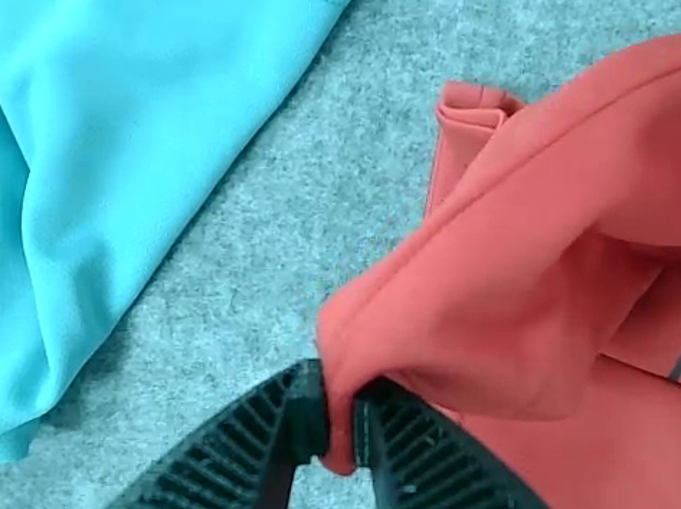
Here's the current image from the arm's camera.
- Under 150 mm from the camera, the point at [100, 373]?
- No
- Under 500 mm from the camera, the point at [30, 272]?
- Yes
- Under 400 mm from the camera, the point at [264, 269]?
- Yes
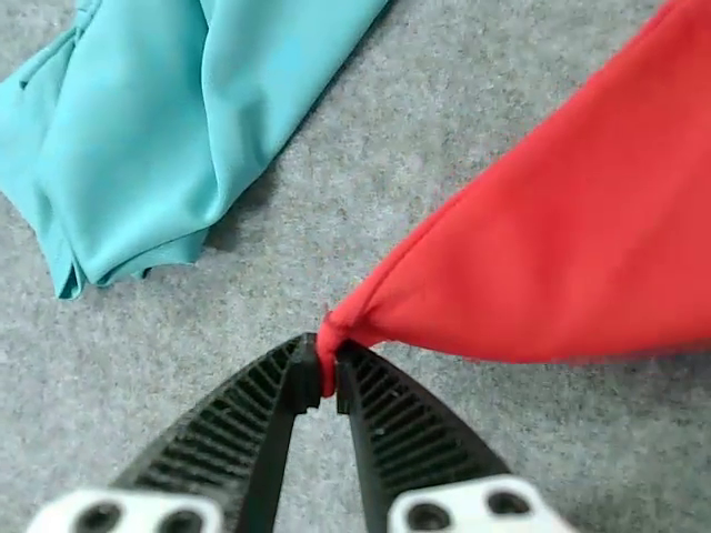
- Under 480 mm from the camera, the point at [313, 288]?
- Yes
- Under 400 mm from the camera, the point at [509, 109]?
- Yes
- Under 80 mm from the camera, the point at [128, 123]?
- No
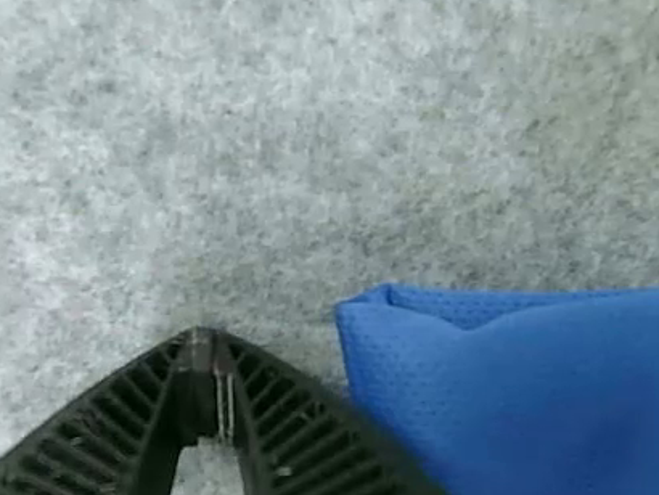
- Under 200 mm from the camera, the point at [229, 158]?
- Yes
- Under 49 mm from the camera, the point at [179, 351]?
- No
- Under 200 mm from the camera, the point at [399, 341]?
- Yes
